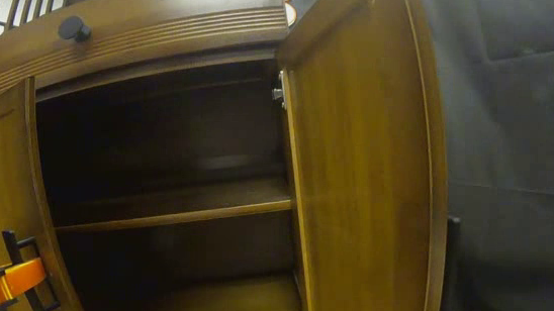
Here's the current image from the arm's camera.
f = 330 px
Which has the larger distance to the camera, the point at 467,233 or the point at 257,254?
=> The point at 467,233.
Which sits in front relative to the camera, the point at 240,106 or the point at 322,281?
=> The point at 322,281.
When you look at this picture and think about how far things are from the camera, which would you say is nearer, the point at 158,141 or the point at 396,233?
=> The point at 396,233.
distance from camera to the point at 377,294, in meters?
=> 0.183 m.
